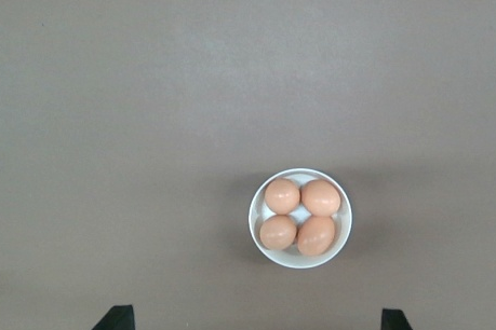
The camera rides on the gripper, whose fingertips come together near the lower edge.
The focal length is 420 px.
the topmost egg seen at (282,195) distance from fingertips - 0.315 m
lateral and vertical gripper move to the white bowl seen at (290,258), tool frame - Right by 0.015 m, down by 0.091 m
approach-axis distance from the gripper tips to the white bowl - 0.333 m
